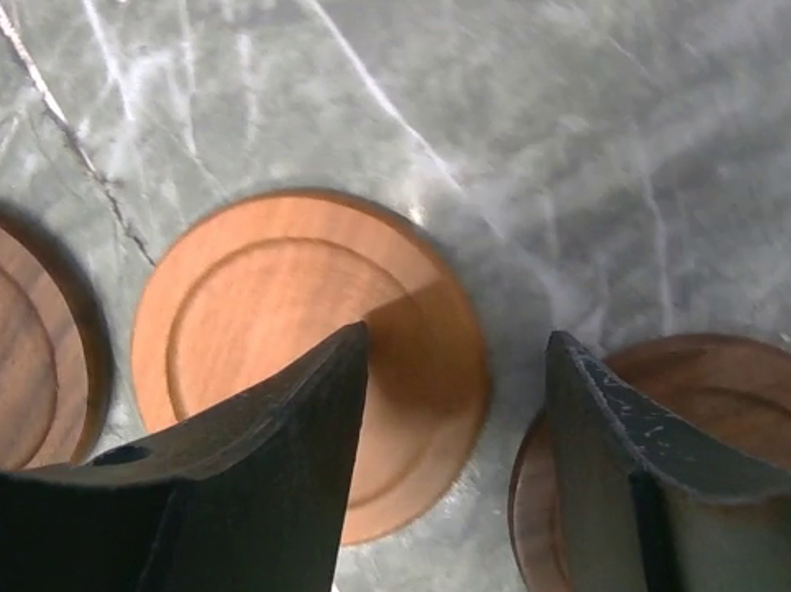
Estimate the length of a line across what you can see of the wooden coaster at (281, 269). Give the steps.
Actual size ≈ 8.9 cm
Opposite edges: (163, 259), (475, 441)
Size in the image = √((475 - 163)² + (441 - 259)²) = 361 px
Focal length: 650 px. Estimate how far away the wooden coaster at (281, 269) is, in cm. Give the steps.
Distance = focal length × actual size / size in the image = 650 × 8.9 / 361 = 16.0 cm
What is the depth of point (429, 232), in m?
0.155
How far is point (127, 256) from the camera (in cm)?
16.5
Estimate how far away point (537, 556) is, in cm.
15.8
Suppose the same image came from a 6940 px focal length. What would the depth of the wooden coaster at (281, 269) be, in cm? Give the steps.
Distance = focal length × actual size / size in the image = 6940 × 8.9 / 361 = 171.1 cm
